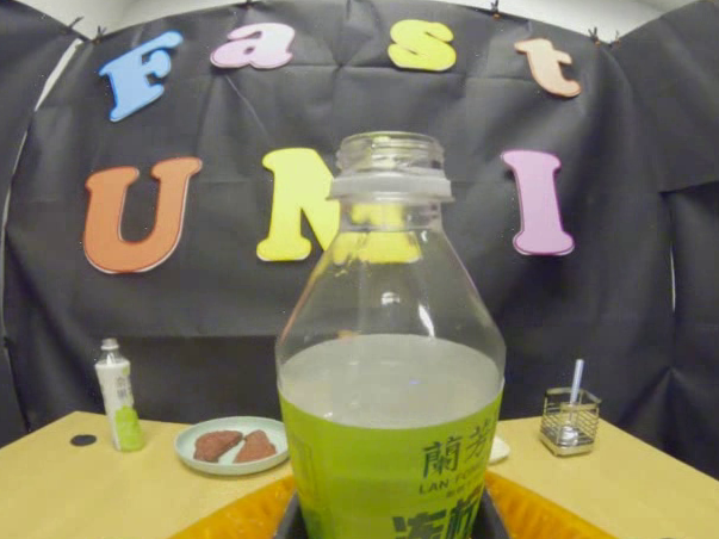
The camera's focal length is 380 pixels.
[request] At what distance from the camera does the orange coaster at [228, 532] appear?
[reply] 0.085 metres.
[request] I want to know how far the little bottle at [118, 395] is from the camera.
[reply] 0.495 metres.
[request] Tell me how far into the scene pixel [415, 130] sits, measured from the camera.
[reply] 0.830 metres.
